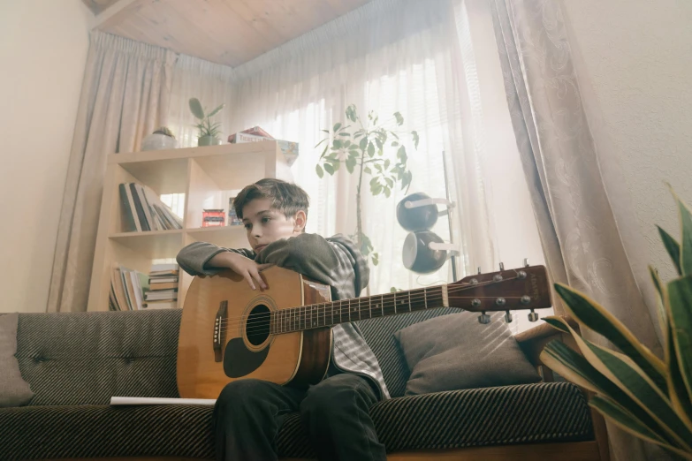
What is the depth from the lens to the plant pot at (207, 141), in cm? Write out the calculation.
Edge pixels: (197, 141), (220, 139)
True span parallel to the image plane ≈ 11.7 cm
Apparent span = sqrt((220 - 197)^2 + (141 - 139)^2) = 23 px
Focal length ≈ 530 px
Distance = focal length * true span / apparent span = 530 * 11.7 / 23 = 269.6 cm
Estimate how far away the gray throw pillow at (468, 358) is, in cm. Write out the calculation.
Edge pixels: (404, 391), (541, 377)
True span parallel to the image plane ≈ 36.7 cm
Apparent span = sqrt((541 - 404)^2 + (391 - 377)^2) = 138 px
Distance = focal length * true span / apparent span = 530 * 36.7 / 138 = 140.9 cm
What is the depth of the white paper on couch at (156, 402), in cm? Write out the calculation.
Edge pixels: (109, 401), (215, 401)
True span parallel to the image plane ≈ 24.1 cm
Apparent span = 215 - 109 = 106 px
Distance = focal length * true span / apparent span = 530 * 24.1 / 106 = 120.5 cm
